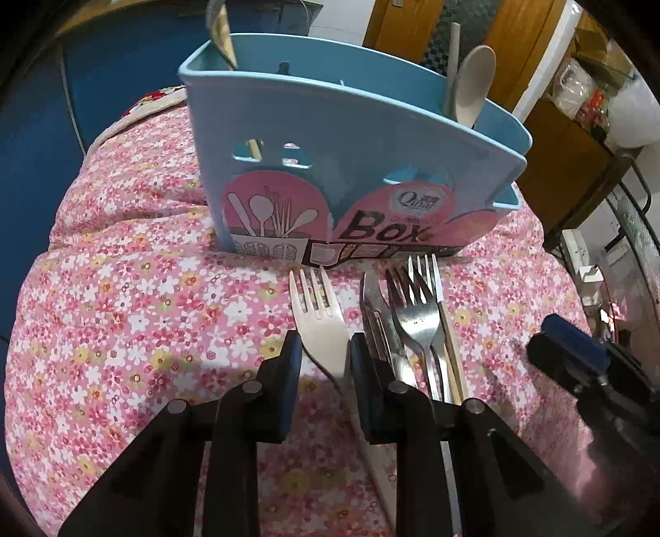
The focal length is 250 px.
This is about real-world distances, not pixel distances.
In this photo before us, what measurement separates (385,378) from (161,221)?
0.629ft

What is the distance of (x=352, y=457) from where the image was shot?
0.10m

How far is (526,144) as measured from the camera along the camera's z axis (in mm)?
117

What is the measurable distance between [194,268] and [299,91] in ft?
0.37

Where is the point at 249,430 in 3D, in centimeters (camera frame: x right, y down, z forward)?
(-2.3, 4.5, 6.2)

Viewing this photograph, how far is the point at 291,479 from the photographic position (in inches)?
3.49

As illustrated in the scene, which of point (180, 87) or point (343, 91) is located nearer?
point (343, 91)

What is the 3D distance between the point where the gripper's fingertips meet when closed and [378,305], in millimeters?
35

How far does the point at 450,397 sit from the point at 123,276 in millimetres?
207

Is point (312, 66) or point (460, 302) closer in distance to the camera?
point (312, 66)

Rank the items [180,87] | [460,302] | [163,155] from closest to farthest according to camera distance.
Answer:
[460,302] < [163,155] < [180,87]

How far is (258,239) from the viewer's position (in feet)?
0.44

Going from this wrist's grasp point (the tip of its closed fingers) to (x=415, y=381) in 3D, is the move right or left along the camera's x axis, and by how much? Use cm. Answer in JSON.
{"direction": "right", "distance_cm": 4.7}

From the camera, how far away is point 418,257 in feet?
0.53

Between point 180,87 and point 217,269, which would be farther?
point 180,87

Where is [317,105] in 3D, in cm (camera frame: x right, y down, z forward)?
(-0.4, -5.2, 6.5)

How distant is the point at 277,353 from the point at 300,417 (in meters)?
0.03

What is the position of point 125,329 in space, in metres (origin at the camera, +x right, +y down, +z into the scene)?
(-0.114, 0.030, 0.106)

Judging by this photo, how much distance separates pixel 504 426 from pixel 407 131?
0.333 feet

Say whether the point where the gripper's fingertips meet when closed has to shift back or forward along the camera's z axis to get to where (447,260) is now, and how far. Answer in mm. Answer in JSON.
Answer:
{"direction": "forward", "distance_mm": 47}

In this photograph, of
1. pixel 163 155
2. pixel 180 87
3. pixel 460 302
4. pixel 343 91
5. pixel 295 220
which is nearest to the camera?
pixel 343 91

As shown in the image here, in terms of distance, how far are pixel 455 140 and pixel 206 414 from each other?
0.424ft

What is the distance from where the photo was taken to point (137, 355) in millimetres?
101

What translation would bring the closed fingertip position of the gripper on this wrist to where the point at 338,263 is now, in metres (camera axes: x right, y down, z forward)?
(0.006, -0.042, 0.025)

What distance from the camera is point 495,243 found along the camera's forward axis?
0.22 m

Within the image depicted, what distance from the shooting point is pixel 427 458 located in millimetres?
49

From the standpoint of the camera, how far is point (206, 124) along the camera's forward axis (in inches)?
2.77
